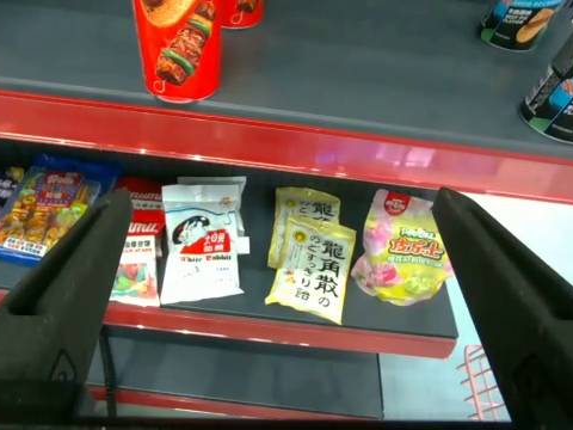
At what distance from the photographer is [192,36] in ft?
0.923

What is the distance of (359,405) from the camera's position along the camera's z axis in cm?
96.5

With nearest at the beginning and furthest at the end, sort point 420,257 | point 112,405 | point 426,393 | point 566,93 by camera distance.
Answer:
point 566,93 < point 420,257 < point 112,405 < point 426,393

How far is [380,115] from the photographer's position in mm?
354

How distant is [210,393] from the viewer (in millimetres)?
942

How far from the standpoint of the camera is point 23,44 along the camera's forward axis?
1.158 feet

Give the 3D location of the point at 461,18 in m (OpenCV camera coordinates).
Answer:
(0.219, -0.247, 0.515)

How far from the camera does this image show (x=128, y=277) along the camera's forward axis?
0.648 m

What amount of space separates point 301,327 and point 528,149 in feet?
1.429

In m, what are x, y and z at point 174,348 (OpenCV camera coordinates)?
(-0.284, 0.344, 0.986)

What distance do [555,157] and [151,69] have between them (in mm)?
350

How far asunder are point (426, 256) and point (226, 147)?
0.428 metres

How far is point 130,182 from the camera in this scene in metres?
0.777

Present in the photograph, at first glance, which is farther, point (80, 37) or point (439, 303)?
point (439, 303)

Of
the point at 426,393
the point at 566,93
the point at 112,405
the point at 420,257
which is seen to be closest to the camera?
the point at 566,93

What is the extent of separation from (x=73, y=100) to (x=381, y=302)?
585mm

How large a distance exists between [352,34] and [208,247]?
0.409 m

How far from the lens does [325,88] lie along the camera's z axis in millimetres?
368

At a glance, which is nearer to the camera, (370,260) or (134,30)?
(134,30)

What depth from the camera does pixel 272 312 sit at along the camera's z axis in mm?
666

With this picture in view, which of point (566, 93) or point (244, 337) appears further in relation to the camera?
point (244, 337)

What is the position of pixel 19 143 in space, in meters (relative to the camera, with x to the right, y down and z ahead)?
(-0.542, -0.144, 0.757)

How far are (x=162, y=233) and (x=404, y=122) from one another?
1.600 ft
